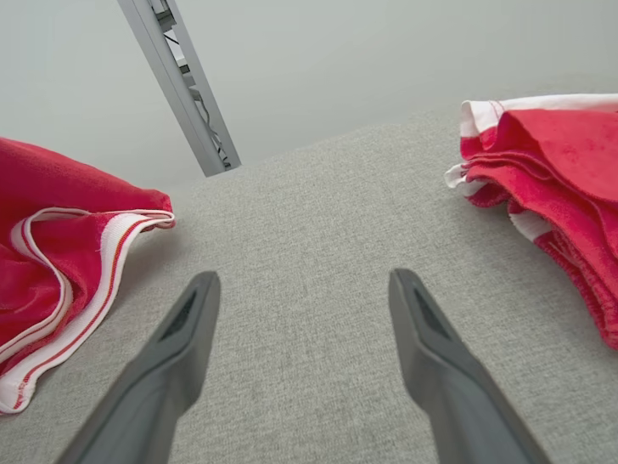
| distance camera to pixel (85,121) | 63 centimeters. |
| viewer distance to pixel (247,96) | 65 centimeters. |
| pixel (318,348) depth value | 19 centimeters. |
